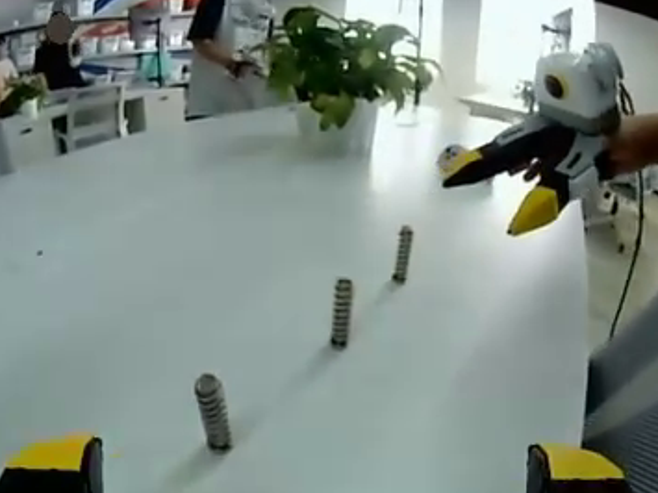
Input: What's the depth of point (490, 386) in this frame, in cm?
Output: 26.0cm
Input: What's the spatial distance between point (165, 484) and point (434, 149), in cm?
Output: 94.7cm
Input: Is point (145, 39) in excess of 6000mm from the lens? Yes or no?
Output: no
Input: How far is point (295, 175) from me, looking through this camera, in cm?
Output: 68.7cm
